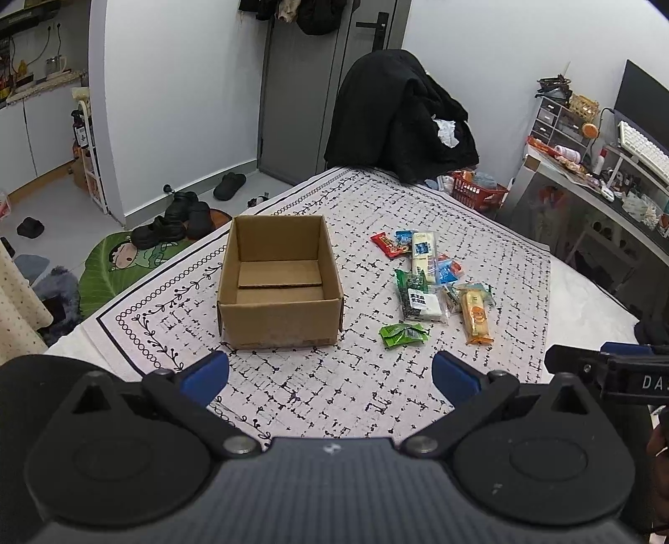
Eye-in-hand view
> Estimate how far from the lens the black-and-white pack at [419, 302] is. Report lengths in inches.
18.6 inches
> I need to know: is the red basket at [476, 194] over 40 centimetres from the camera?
Yes
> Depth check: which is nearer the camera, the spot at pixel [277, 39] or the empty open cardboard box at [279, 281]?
The empty open cardboard box at [279, 281]
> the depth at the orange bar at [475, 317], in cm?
45.6 centimetres
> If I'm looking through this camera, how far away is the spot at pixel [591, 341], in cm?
49.2 centimetres
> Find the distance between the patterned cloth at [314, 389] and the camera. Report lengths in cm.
37.8 centimetres
